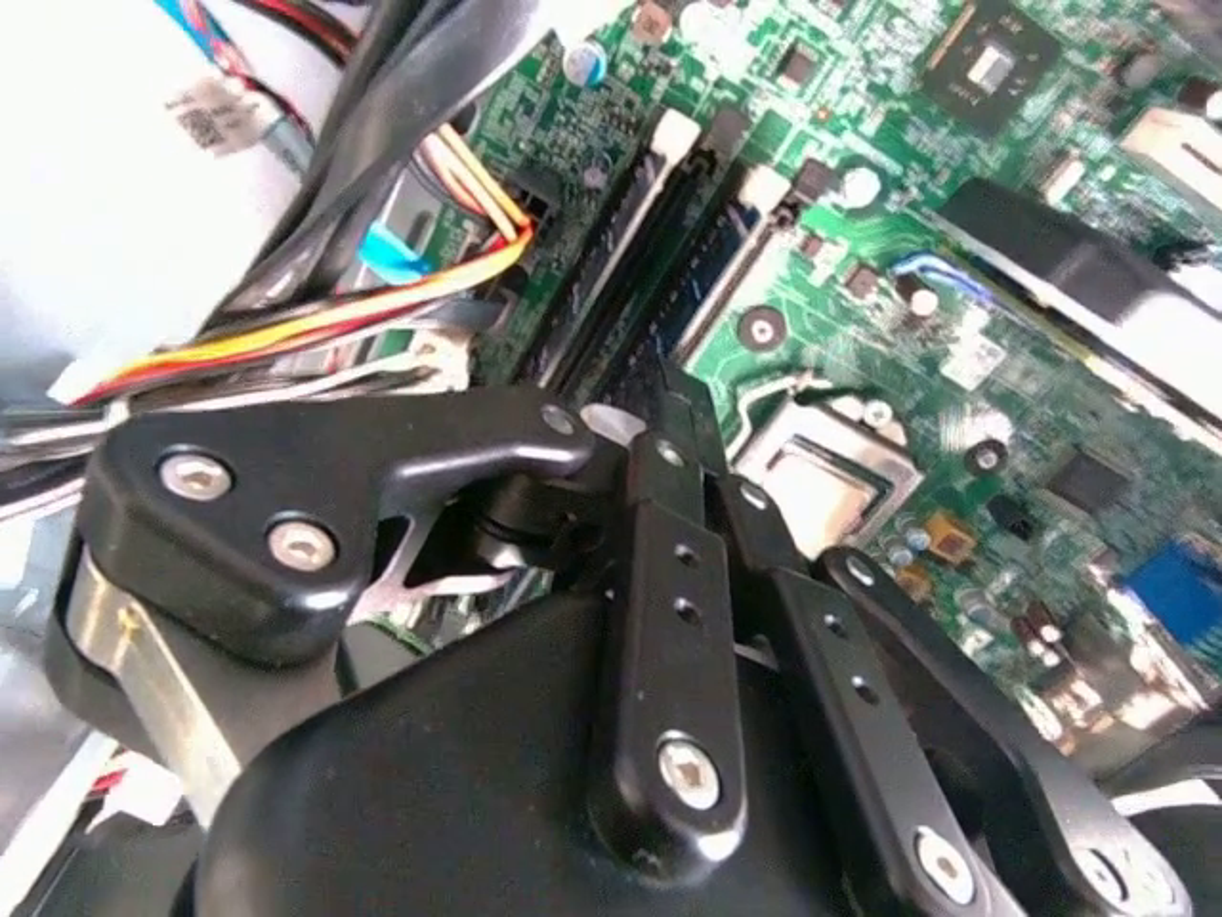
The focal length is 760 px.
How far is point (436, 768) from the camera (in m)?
0.063
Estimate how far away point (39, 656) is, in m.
0.154
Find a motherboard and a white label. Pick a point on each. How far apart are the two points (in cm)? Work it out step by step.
Motherboard: pixel (919, 228), depth ≈ 17.3 cm
White label: pixel (974, 362), depth ≈ 19.0 cm
Offset across the image ≈ 3.6 cm
Depth offset = 19.0 − 17.3 = 1.7 cm
Straight-line distance = √(offset across the image² + depth offset²) = √(3.6² + 1.7²) = 4.0 cm
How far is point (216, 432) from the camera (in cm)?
8.1
